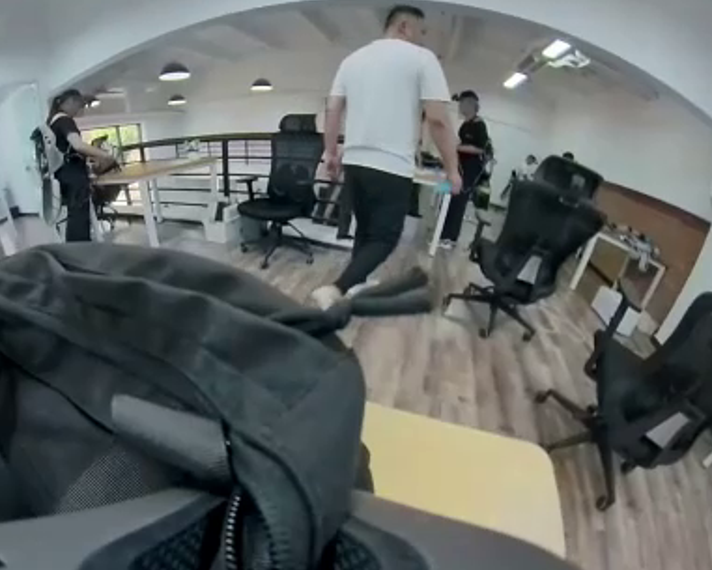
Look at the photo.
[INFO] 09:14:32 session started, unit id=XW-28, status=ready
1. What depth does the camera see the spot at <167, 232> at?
2.68 m
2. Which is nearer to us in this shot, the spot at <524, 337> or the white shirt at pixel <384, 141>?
the white shirt at pixel <384, 141>
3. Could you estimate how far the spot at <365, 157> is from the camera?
1.40 m
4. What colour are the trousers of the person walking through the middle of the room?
Black
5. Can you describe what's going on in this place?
This looks like a bright open office or workshop with a wood-look floor, white walls and several black office chairs. A person walks through the middle while others stand near tables further back. A black fabric bag fills much of the foreground.
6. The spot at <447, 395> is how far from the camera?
1.36 m
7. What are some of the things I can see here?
Black bag, office chairs, tables, people, ceiling lamps, railing
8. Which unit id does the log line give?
The log line gives the unit id as XW-28.
